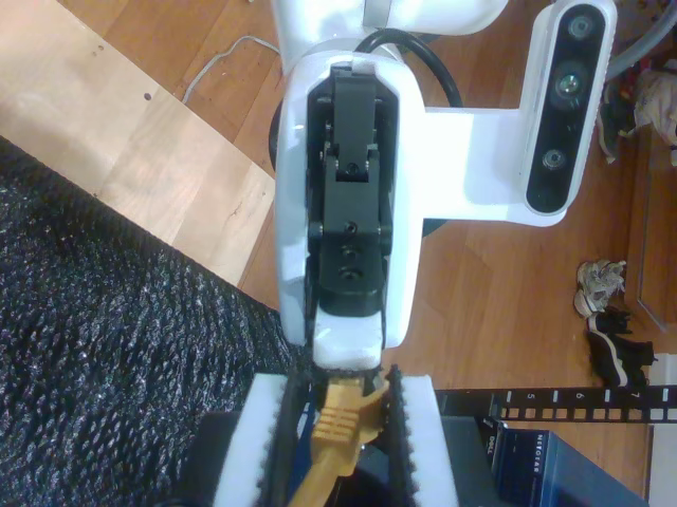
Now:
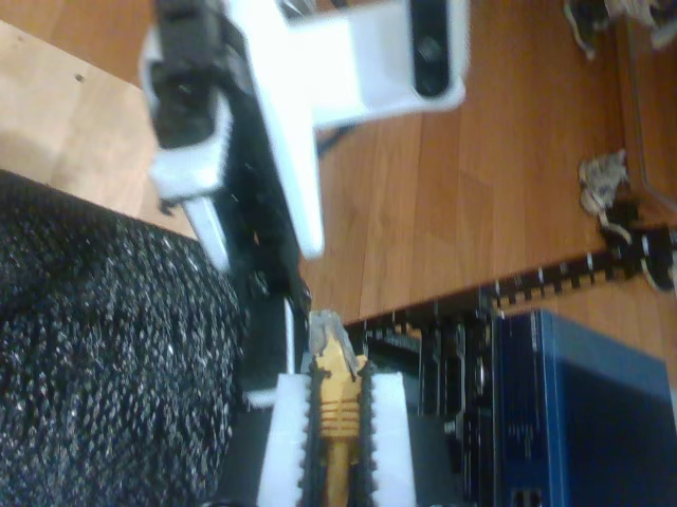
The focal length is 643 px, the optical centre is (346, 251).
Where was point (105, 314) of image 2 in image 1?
[128, 340]
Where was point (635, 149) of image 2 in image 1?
[636, 263]
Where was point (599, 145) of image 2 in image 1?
[602, 251]
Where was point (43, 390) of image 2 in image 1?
[52, 406]
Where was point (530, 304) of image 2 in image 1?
[538, 423]
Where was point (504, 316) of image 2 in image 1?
[509, 428]
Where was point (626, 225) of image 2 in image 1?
[612, 335]
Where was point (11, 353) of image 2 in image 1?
[31, 363]
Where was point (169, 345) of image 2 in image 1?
[179, 385]
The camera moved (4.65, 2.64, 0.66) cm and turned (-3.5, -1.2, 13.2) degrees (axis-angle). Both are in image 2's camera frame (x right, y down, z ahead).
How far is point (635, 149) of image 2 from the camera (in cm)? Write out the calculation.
Same point in image 1: (636, 263)
Lens distortion: small
Corrected for the turn = (636, 263) rotated by (3.5, 1.2, -13.2) degrees = (644, 155)
Shift in x = 644 - 635 = 9 px, too small to triangulate
Estimated depth: about 352.0 cm
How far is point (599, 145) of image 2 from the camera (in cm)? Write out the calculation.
Same point in image 1: (602, 251)
Lens distortion: small
Corrected for the turn = (602, 251) rotated by (3.5, 1.2, -13.2) degrees = (607, 151)
Shift in x = 607 - 599 = 8 px, too small to triangulate
Estimated depth: about 349.7 cm
